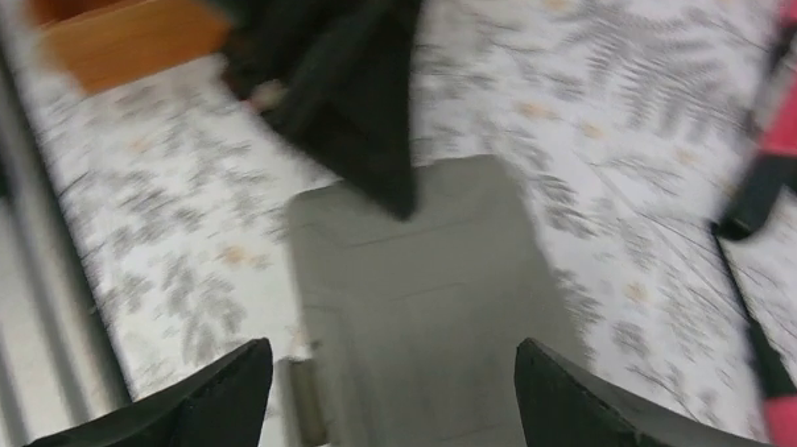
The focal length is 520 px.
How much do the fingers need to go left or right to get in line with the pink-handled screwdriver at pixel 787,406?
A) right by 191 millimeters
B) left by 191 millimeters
A) right by 191 millimeters
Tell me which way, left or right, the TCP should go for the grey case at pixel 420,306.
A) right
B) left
A) right
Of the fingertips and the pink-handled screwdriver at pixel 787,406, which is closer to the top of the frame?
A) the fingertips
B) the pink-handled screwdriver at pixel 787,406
A) the fingertips
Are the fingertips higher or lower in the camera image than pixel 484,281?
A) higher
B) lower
B) lower
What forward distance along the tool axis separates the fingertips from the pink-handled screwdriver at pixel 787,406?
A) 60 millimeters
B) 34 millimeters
B) 34 millimeters
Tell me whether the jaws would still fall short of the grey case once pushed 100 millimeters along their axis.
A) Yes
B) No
B) No
